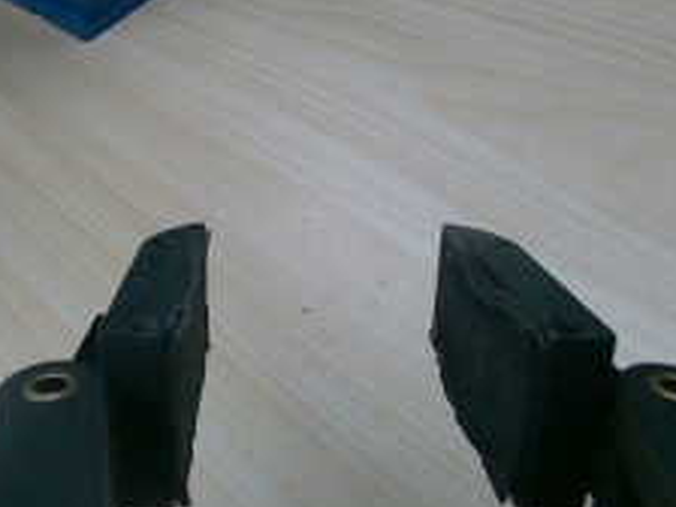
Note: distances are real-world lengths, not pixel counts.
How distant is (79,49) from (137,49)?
29 mm

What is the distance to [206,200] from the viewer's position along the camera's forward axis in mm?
211

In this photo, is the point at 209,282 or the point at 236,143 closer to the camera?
the point at 209,282

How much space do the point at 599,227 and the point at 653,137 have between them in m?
0.039

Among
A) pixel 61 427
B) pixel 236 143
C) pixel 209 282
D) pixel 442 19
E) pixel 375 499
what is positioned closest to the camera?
pixel 61 427

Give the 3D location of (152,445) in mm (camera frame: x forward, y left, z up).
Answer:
(73, 21, -22)

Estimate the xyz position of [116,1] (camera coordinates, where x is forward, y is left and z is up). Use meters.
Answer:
(0.280, 0.099, 0.113)

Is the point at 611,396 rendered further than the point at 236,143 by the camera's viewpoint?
No

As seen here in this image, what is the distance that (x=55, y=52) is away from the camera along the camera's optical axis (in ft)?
0.907

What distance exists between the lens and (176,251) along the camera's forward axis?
91mm

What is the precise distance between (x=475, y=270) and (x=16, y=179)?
7.80 inches

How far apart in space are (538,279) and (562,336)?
13 mm

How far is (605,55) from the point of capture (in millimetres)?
228

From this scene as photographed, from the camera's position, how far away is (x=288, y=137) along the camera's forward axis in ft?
0.733

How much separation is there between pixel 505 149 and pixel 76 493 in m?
0.178

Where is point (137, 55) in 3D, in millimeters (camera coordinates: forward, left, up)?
(266, 84, 83)

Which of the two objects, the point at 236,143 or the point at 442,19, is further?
the point at 442,19

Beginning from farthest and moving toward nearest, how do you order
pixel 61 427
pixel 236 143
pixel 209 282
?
pixel 236 143
pixel 209 282
pixel 61 427

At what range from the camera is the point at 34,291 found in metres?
0.197

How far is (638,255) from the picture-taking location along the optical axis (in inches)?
7.10

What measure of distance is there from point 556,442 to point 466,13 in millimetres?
211

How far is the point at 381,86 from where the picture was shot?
0.234 metres

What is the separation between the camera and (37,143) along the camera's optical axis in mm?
240
